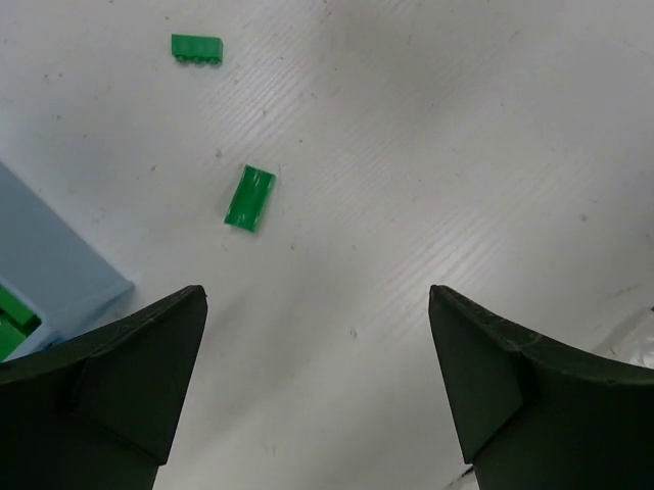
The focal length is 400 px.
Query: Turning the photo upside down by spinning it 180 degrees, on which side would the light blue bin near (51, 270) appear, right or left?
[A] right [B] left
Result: [A]
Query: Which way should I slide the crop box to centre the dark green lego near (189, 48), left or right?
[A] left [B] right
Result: [A]
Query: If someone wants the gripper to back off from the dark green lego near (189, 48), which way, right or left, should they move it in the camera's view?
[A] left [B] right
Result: [B]
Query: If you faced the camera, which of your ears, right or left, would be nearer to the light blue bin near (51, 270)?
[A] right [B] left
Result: [A]
